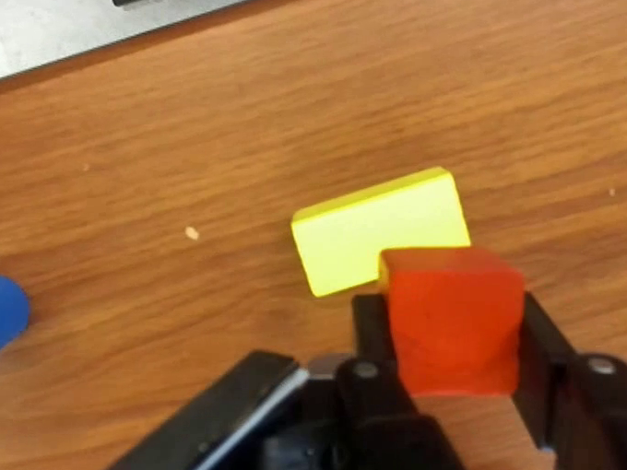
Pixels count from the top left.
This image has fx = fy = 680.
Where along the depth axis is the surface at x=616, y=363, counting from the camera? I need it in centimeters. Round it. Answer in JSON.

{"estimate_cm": 13}

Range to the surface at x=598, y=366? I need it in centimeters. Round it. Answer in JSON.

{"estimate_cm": 12}

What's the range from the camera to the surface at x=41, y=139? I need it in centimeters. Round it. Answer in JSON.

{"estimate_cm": 27}

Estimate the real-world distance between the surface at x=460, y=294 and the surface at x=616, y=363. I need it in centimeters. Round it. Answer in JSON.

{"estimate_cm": 4}

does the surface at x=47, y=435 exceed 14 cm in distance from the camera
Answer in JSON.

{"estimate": true}

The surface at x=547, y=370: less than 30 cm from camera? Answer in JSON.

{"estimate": true}

